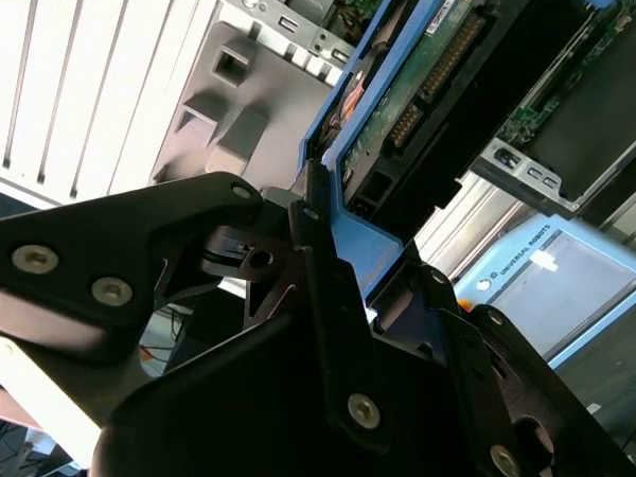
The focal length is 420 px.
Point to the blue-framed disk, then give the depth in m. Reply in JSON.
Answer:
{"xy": [428, 66], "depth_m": 0.124}

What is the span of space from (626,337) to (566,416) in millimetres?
2061

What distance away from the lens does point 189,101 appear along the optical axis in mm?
420

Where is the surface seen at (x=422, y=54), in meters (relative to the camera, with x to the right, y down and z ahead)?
(0.033, -0.059, 0.133)

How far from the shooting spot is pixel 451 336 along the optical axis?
0.325 feet

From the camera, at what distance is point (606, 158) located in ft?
1.03

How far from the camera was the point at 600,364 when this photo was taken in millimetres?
1800

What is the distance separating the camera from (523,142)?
448mm

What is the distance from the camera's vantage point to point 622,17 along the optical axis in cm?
38.2

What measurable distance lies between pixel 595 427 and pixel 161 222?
0.11m

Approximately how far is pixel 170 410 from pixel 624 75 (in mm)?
434

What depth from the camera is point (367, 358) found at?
78 millimetres

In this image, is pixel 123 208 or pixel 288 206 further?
pixel 288 206

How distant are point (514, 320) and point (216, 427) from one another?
57.4 centimetres

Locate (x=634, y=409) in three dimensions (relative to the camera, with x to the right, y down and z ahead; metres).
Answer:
(1.485, 0.804, 1.941)

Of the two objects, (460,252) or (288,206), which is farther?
(460,252)

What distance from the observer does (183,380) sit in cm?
6.6

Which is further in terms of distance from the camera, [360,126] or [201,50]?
[201,50]
